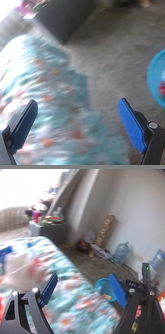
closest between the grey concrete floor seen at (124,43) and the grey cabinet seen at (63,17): grey concrete floor
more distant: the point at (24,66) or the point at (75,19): point at (75,19)
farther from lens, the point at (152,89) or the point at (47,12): point at (47,12)
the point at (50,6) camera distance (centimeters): 84.5
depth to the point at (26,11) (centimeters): 92.2
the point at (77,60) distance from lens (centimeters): 93.4
